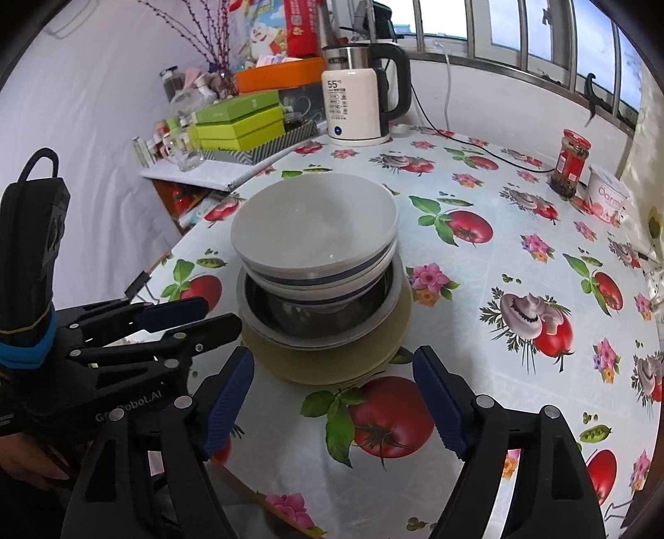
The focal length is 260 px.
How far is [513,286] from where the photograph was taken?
227 millimetres

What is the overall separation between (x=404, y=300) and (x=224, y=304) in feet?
0.617

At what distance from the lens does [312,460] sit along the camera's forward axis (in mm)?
157

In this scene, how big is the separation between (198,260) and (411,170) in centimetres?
37.4

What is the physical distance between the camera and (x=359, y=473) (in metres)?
0.147

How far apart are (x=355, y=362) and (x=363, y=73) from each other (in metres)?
0.510

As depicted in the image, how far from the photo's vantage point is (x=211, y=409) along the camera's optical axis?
0.072m

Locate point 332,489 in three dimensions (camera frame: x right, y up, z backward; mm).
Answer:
(0, -151, -140)

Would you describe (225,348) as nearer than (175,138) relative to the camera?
Yes

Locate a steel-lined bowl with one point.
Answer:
(316,319)

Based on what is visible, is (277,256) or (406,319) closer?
(277,256)

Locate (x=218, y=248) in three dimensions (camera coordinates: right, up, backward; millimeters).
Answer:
(-158, 47, -329)

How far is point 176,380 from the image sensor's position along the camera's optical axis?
8.4cm

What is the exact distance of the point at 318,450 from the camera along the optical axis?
0.162 meters

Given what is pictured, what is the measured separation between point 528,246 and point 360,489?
0.332 metres

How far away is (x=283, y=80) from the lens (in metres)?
0.516

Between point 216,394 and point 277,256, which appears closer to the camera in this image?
point 216,394

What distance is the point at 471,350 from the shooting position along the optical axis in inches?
7.67
